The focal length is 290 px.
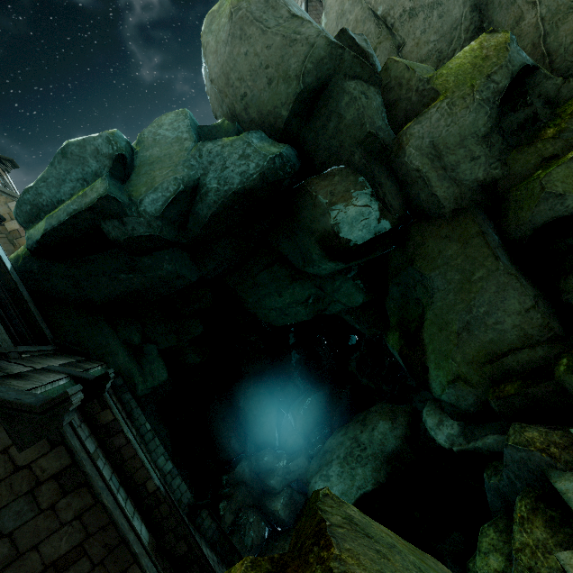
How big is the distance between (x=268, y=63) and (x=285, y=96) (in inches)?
38.2

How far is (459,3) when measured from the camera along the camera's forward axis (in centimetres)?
997

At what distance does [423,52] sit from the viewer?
11.0 meters

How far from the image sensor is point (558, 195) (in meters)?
6.63

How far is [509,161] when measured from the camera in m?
8.07

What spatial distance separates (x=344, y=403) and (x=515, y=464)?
16311mm

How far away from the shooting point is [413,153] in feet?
27.7

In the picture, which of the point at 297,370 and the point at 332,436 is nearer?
the point at 332,436

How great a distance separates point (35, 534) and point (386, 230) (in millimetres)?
9739

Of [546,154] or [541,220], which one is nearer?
[541,220]

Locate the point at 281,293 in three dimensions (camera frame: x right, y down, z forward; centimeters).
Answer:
(-24, 33, 1372)

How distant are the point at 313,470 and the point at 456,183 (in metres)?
13.2

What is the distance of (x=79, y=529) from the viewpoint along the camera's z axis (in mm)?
3952

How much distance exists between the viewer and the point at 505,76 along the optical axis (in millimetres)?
7572

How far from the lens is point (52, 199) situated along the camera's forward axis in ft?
28.7

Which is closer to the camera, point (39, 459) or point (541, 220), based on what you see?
point (39, 459)

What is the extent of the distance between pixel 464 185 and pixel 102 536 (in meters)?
11.1

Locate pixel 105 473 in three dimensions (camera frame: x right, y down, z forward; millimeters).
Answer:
(-3904, 4043, 6210)

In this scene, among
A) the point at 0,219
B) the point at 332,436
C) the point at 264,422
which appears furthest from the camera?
the point at 264,422

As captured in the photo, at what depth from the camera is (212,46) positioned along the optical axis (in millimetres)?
9107

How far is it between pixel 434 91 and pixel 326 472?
14447mm

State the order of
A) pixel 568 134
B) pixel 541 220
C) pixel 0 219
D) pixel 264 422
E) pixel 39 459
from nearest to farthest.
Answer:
1. pixel 39 459
2. pixel 541 220
3. pixel 568 134
4. pixel 0 219
5. pixel 264 422

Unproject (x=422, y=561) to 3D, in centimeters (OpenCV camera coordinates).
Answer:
(133, 269, 281)
